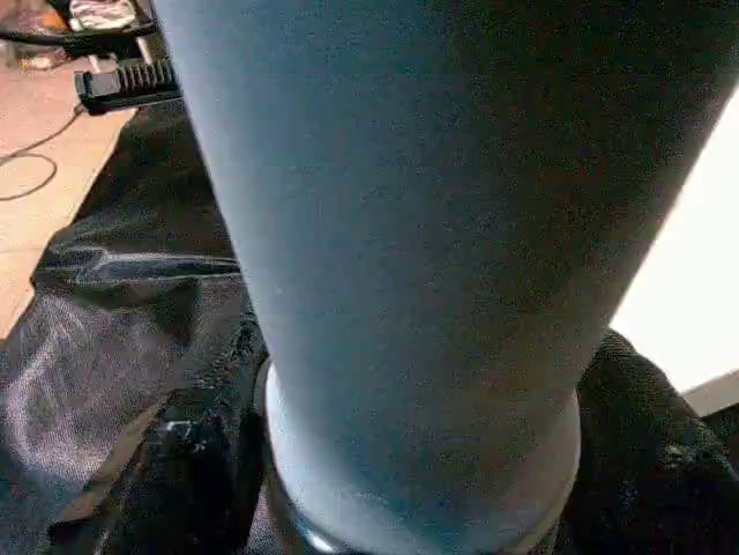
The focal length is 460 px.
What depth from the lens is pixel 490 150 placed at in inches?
1.44

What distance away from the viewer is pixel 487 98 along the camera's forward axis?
34mm

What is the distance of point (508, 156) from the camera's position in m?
0.037

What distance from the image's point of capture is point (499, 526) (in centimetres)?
7.1

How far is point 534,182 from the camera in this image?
3.8 centimetres

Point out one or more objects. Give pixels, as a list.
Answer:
- leg (405, 230)

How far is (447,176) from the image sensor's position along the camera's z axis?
0.125 feet
